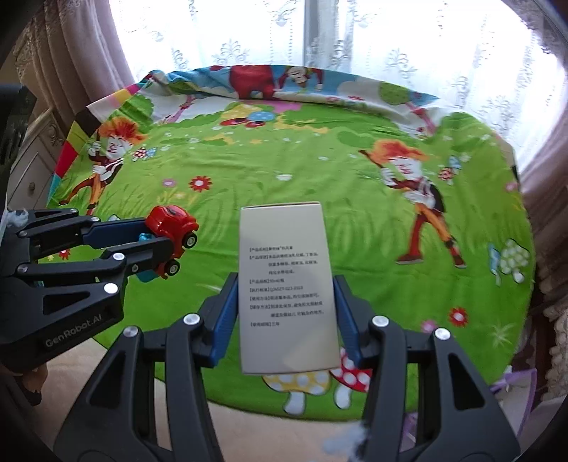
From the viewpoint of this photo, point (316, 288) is 4 in away.
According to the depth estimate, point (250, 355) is 4 in from the camera.
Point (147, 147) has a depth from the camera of 15 in.
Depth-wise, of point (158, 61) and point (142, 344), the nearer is point (142, 344).
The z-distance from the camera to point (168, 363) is 2 in.
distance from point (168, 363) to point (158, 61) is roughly 32 in
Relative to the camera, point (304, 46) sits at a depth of 18 in.
